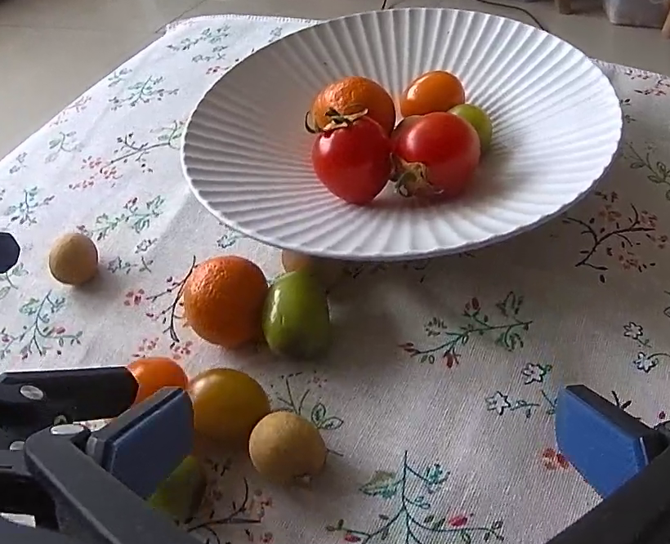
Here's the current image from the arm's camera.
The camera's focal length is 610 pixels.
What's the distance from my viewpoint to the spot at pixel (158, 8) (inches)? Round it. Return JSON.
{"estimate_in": 55}

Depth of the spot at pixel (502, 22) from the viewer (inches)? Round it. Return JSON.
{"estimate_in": 13}

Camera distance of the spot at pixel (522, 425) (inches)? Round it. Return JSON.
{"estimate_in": 8}

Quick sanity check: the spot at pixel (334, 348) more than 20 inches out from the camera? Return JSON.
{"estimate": false}

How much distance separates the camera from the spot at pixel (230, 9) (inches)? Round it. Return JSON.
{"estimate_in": 51}

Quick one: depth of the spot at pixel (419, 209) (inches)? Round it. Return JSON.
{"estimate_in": 10}

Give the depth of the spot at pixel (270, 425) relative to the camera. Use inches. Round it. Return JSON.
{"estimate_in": 8}

